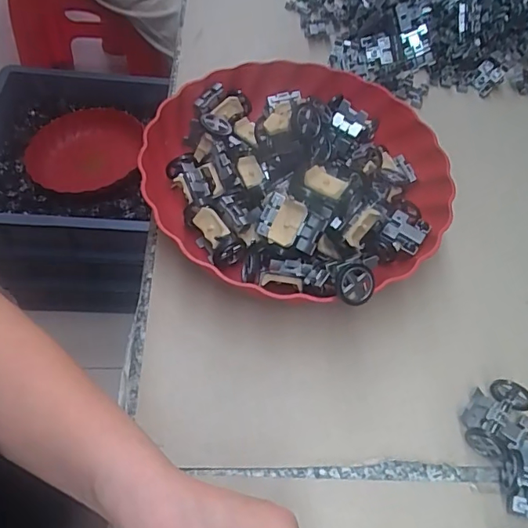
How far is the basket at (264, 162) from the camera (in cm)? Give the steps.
Endpoints: (141, 182), (454, 182)
Actual size ≈ 25.5 cm
Size in pixels = 454 − 141 = 313 px
Focal length ≈ 490 px
Distance from the camera = focal length × actual size ÷ size in pixels = 490 × 25.5 ÷ 313 = 39.9 cm
